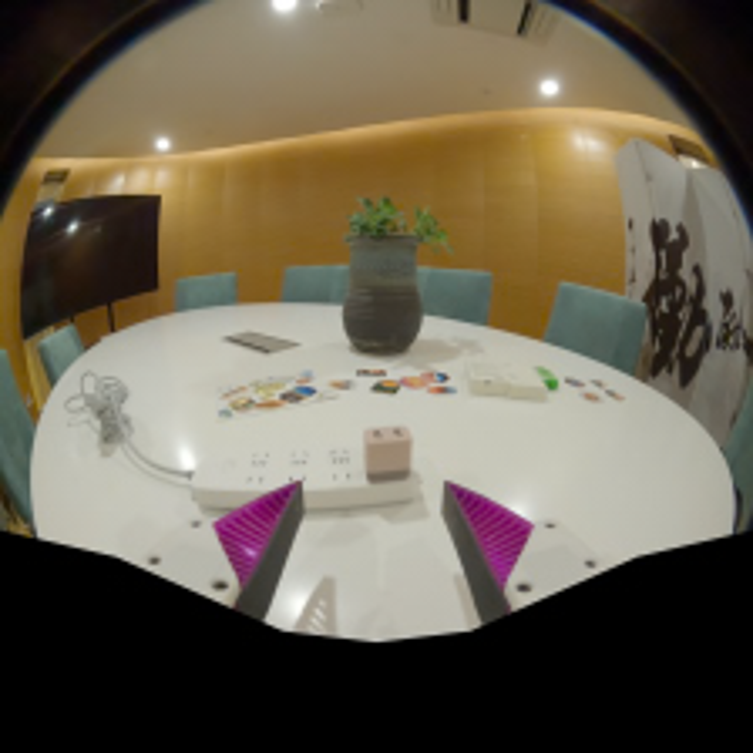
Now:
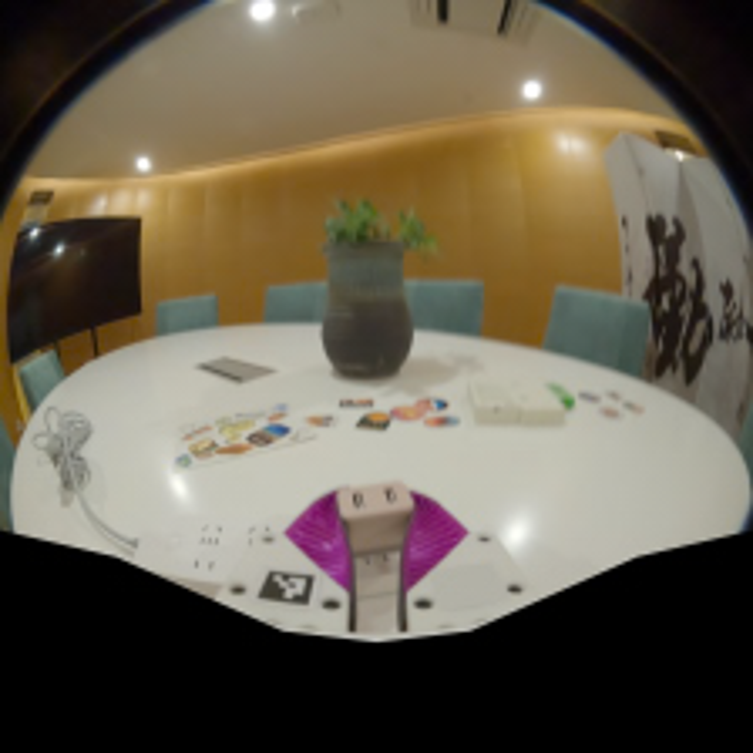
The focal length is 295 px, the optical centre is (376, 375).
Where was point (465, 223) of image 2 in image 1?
[479, 214]
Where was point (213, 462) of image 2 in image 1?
[252, 414]
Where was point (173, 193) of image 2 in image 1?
[192, 172]
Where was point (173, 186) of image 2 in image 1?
[192, 165]
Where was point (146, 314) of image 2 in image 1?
[163, 290]
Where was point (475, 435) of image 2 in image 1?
[468, 402]
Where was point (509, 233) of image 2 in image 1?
[521, 227]
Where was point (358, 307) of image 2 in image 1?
[376, 292]
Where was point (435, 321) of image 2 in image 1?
[444, 308]
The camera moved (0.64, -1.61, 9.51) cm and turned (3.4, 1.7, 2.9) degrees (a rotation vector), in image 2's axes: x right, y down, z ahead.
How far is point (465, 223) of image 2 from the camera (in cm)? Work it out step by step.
Same point in image 1: (479, 214)
Lens distortion: too large to triangulate
Depth ~ 228.7 cm
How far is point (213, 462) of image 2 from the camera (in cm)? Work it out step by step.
Same point in image 1: (252, 414)
Lens distortion: too large to triangulate
Depth ~ 32.8 cm
